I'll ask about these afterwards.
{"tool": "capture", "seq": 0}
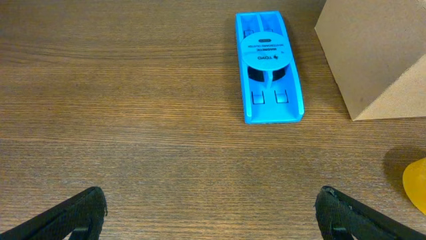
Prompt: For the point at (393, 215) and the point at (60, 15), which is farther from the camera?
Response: point at (60, 15)

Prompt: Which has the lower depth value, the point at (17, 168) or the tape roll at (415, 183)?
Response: tape roll at (415, 183)

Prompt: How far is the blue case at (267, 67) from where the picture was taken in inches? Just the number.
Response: 8.0

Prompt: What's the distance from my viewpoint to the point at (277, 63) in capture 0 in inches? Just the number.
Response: 8.1

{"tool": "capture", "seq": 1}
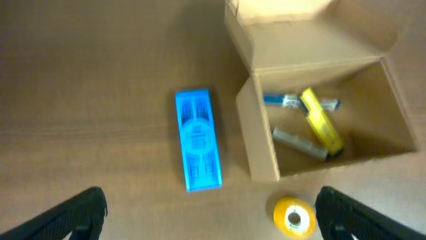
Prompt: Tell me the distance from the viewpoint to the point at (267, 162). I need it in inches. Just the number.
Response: 10.1

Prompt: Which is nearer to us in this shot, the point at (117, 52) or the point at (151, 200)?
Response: point at (151, 200)

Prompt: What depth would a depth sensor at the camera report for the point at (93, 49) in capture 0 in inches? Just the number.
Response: 10.3

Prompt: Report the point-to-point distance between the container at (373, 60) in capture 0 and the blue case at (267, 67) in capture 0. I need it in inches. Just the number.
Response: 3.3

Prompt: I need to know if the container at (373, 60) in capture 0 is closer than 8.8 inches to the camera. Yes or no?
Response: yes

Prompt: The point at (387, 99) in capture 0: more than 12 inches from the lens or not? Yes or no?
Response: no

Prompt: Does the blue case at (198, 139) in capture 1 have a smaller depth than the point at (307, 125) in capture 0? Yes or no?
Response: no

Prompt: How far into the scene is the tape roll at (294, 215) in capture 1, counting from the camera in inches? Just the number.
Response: 13.0

